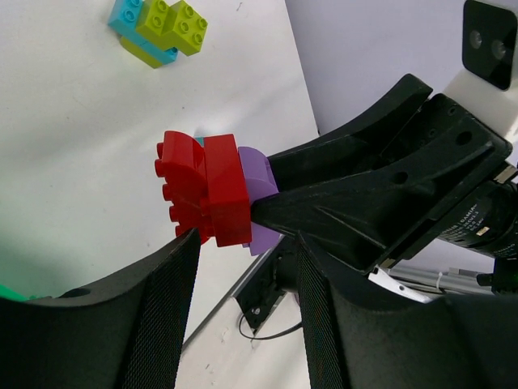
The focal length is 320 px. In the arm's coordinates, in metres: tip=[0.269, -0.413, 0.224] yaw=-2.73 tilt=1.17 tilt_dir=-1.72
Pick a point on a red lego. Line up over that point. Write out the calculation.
Red lego: at (205, 186)
Spot straight below the gripper: (218, 231)
Offset right in the image ~ -0.006 m
Offset up in the image ~ 0.022 m
Image right, in the arm's axes = (cos(yaw), sin(yaw)) = (cos(-2.73), sin(-2.73)) = (-0.916, -0.400)
Image up, in the arm's axes = (-sin(yaw), cos(yaw)) = (0.400, -0.916)
Move = offset right * image right + offset up * image up = -0.006 * (-0.916, -0.400) + 0.022 * (0.400, -0.916) = (0.014, -0.018) m
Goal = tip + move = (0.269, -0.413) + (0.014, -0.018) = (0.283, -0.431) m
Length of the move = sqrt(0.014**2 + (-0.018)**2) = 0.023 m
Lined up before moving (within 0.02 m)? 0.023 >= 0.02, so no
